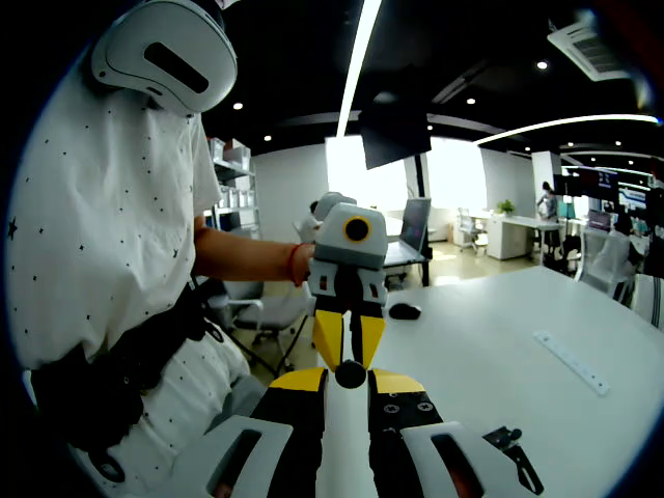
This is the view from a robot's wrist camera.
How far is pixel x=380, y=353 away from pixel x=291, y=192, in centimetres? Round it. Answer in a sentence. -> distance from pixel x=380, y=353 to pixel x=291, y=192 is roughly 424 centimetres
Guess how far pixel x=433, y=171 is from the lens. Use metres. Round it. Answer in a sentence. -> Pixel x=433, y=171 lies at roughly 4.31 metres from the camera.
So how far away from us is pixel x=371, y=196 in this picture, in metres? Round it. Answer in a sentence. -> Pixel x=371, y=196 sits 4.27 metres from the camera.
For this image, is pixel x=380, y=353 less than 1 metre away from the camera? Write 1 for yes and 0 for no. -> 1
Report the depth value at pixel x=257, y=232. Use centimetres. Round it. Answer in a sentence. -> The z-distance from the camera to pixel x=257, y=232 is 297 centimetres.
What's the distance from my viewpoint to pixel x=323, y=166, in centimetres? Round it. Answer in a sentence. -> From where the picture was taken, pixel x=323, y=166 is about 413 centimetres away.
